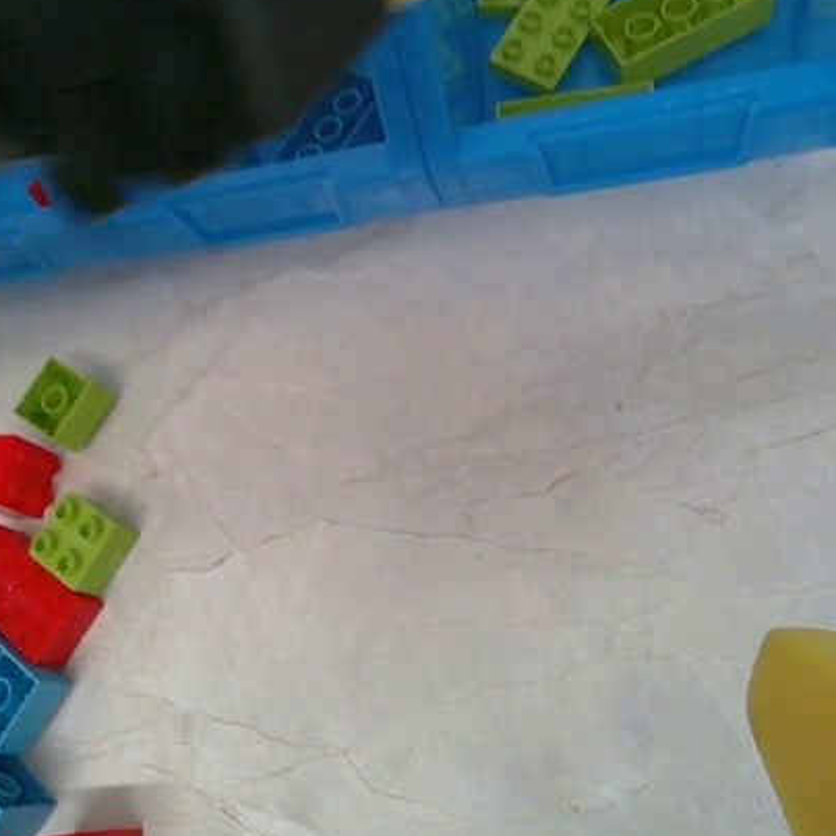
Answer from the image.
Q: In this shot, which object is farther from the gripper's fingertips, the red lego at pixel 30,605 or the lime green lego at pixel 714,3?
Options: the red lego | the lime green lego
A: the lime green lego
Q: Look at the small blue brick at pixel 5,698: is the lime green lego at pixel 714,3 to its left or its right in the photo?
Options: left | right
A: right
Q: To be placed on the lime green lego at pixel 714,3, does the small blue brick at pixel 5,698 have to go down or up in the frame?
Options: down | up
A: up
